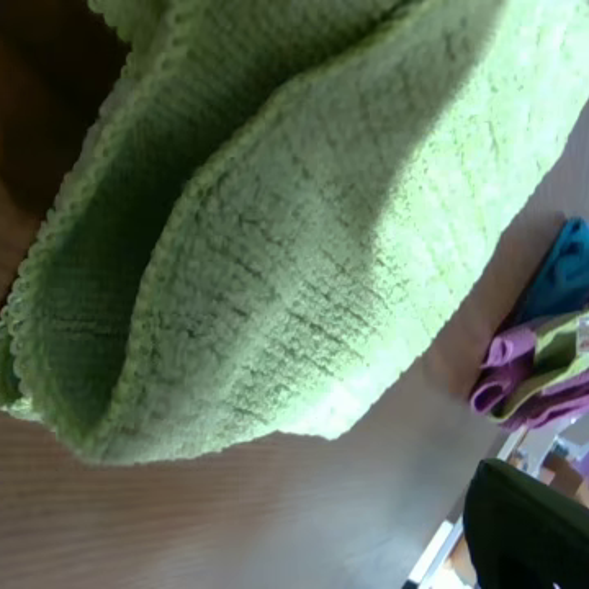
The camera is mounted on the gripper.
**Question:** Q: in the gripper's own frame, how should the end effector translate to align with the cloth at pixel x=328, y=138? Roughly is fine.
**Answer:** Right 2 cm; up 6 cm

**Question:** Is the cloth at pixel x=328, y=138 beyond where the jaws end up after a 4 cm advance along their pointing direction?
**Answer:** No

